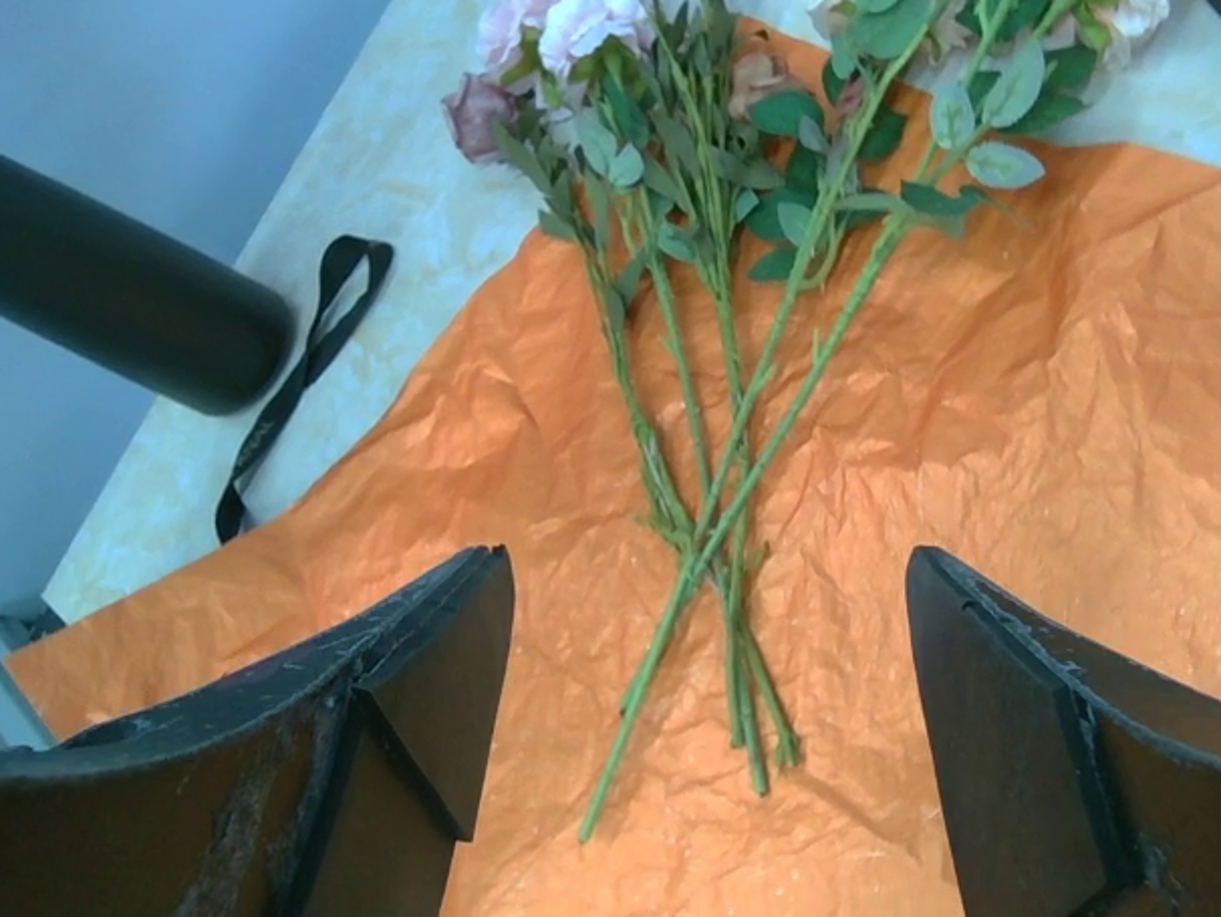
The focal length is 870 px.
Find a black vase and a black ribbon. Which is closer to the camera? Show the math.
Black vase: pixel (11, 236), depth ≈ 46.4 cm
Black ribbon: pixel (353, 250), depth ≈ 58.5 cm
Comparison: 46.4 < 58.5
Answer: black vase
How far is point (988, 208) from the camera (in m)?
0.389
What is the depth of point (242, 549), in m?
0.499
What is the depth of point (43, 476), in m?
0.671
